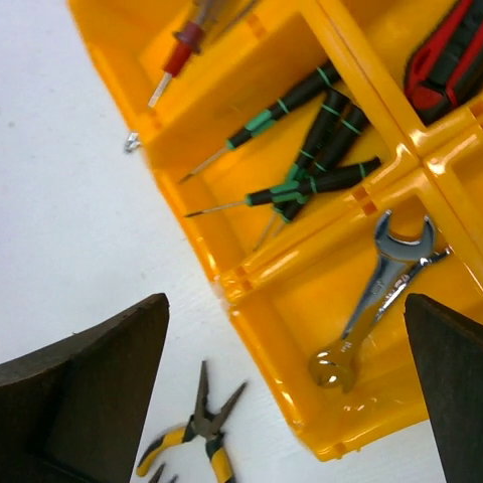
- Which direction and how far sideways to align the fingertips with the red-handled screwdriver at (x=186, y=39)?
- Left 7.3 centimeters
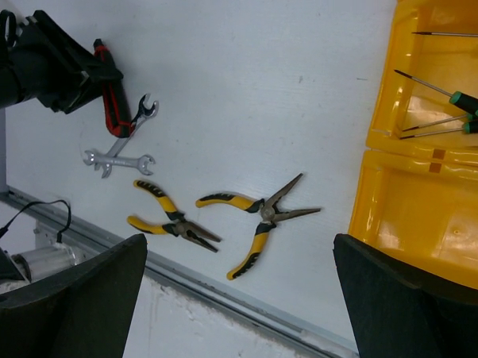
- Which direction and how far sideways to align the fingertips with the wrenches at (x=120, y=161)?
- Left 18.6 centimeters
